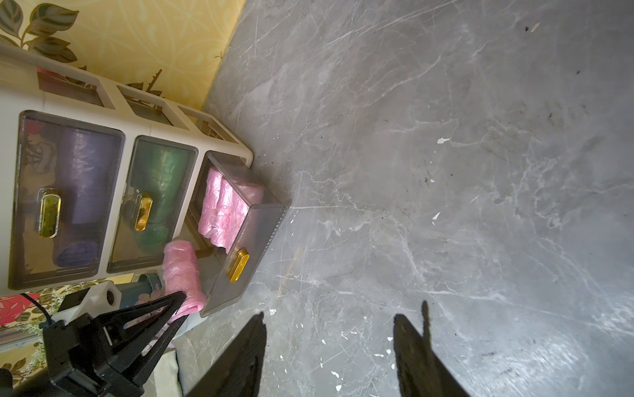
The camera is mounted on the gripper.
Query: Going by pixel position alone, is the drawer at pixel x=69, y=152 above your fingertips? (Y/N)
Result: Y.
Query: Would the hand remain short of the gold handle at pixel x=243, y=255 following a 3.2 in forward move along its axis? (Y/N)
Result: Y.
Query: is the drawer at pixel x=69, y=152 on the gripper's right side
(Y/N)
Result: N.
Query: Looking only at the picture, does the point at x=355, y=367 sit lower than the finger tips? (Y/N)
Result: Y.
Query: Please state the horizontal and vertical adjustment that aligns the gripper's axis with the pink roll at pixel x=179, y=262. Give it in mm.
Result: To line the gripper up with the pink roll at pixel x=179, y=262 in its own frame, it should move 183 mm left and 102 mm down.
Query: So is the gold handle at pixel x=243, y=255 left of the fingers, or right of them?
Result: left
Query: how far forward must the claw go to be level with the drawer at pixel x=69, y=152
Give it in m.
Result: That'd be 0.148 m.
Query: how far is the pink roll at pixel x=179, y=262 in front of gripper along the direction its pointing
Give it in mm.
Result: Around 152 mm to go.
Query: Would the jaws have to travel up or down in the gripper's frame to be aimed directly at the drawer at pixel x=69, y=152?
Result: For pointing at the drawer at pixel x=69, y=152, the required vertical shift in the gripper frame is up.
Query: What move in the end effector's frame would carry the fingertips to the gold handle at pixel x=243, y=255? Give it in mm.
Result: Shift 108 mm left, 104 mm down and 168 mm forward.
